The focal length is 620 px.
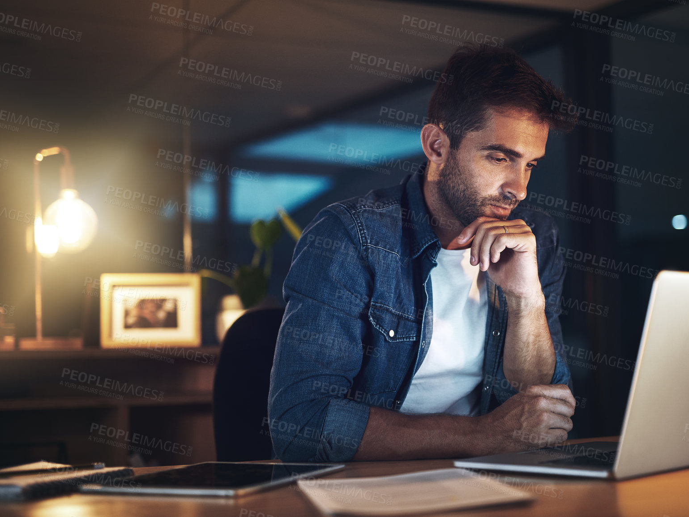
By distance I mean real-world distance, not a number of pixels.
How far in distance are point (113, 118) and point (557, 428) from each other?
2990 mm

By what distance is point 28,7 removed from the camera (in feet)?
9.83

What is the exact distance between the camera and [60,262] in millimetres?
3252

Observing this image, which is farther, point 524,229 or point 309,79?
point 309,79

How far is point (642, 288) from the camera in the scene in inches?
120

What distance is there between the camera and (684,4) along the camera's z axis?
2.79 meters

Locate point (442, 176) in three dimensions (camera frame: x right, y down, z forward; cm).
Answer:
(25, -21, 156)

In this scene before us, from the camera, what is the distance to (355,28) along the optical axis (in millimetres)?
3337

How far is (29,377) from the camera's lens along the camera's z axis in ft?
8.01

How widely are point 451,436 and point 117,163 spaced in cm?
282

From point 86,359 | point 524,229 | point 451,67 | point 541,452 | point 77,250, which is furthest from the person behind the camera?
point 77,250

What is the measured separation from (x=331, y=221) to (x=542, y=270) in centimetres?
59

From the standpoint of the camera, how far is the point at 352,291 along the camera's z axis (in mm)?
1265

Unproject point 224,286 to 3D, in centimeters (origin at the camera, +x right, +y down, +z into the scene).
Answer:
(-68, 16, 351)

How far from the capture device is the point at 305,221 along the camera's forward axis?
3590mm

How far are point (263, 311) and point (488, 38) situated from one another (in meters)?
2.67

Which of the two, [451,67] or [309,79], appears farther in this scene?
[309,79]

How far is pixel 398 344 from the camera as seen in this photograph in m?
1.32

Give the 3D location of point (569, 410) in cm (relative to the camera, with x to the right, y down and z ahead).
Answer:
(39, 27, 107)

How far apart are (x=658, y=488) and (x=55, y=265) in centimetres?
314

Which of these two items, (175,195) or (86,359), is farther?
(175,195)

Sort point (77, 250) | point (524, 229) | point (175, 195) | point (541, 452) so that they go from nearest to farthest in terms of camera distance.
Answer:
point (541, 452), point (524, 229), point (77, 250), point (175, 195)

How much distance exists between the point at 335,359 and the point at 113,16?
2.60 metres
